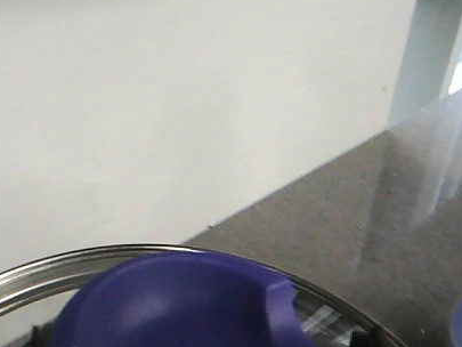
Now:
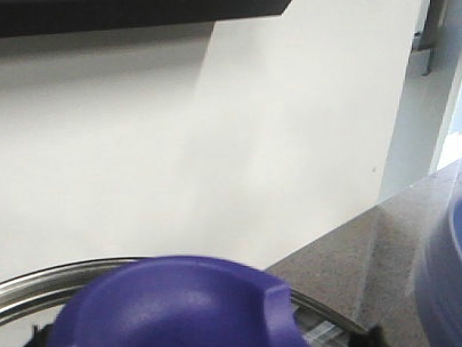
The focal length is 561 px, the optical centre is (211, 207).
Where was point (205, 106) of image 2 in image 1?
[197, 5]
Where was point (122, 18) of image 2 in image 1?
out of view
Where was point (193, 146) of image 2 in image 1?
[182, 54]
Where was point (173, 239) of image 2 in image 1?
[162, 162]
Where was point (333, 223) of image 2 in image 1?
[338, 148]
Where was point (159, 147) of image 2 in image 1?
[142, 53]
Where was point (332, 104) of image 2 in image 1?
[342, 10]
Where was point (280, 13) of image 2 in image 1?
out of view
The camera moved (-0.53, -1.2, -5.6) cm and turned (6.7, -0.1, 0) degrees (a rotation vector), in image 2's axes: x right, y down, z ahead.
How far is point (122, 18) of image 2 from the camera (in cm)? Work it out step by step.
Same point in image 1: out of view, so can't triangulate
Estimated depth ≈ 31.9 cm
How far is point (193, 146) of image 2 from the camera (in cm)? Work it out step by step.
Same point in image 1: (182, 54)
Lens distortion: small
Corrected for the turn = (182, 54) rotated by (-6.7, 0.1, 0) degrees = (184, 123)
Shift in y = 123 - 146 = -23 px
Pixels from centre = 123 - 207 = -84 px
Depth = (focal length × move down - pixels from centre × move ahead) / shift = (561 × (-1.2) - (-84) × (-5.6)) / (-23) = (-673.2 - 470.4) / (-23) = -1143.6 / (-23) = 49.7 cm
